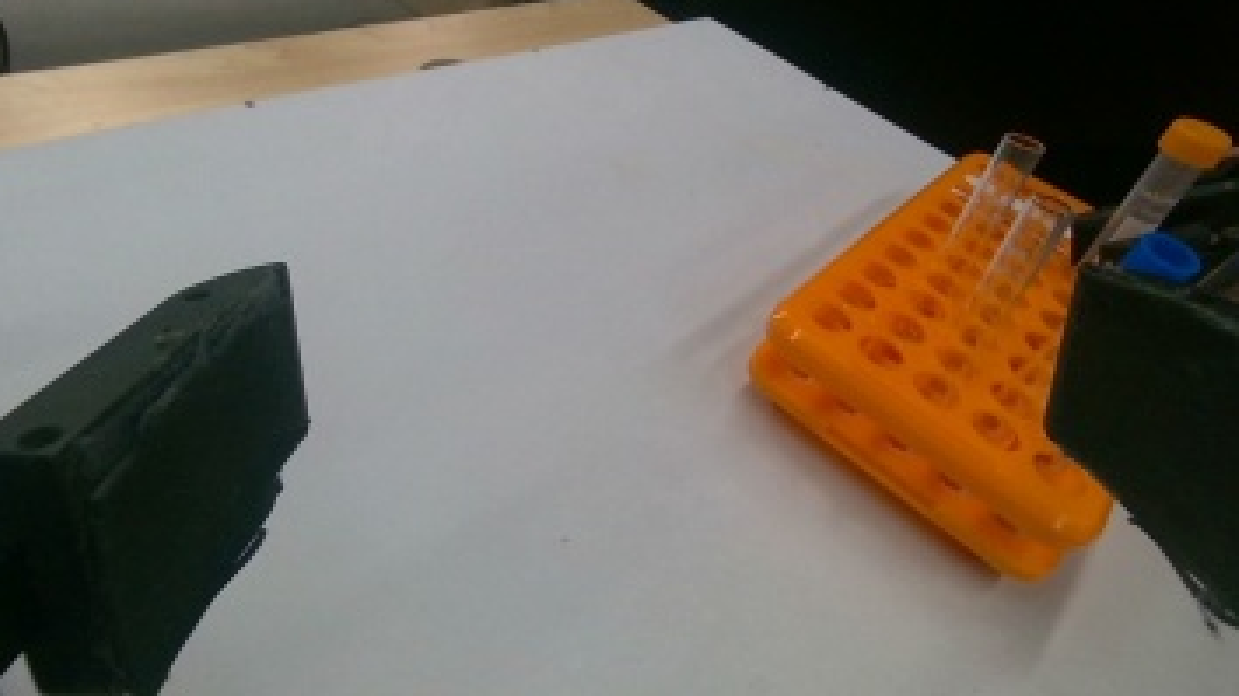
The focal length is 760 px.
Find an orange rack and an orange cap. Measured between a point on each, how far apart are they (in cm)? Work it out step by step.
Orange rack: pixel (911, 386), depth ≈ 26.6 cm
Orange cap: pixel (1195, 145), depth ≈ 28.7 cm
Gap across the image ≈ 14.8 cm
Depth gap = 28.7 - 26.6 = 2.1 cm
Distance = √(gap across the image² + depth gap²) = √(14.8² + 2.1²) = 14.9 cm
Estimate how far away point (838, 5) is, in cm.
120.2
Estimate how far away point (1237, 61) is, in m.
0.845
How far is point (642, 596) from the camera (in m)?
0.237
